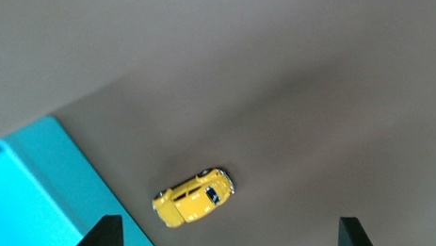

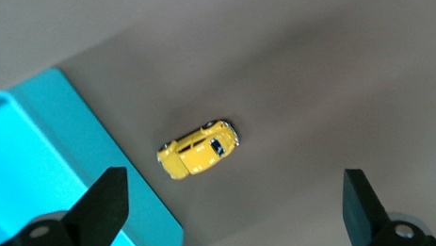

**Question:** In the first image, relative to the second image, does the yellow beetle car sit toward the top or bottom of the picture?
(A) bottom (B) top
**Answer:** (A)

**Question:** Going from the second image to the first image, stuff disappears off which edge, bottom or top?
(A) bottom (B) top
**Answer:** (A)

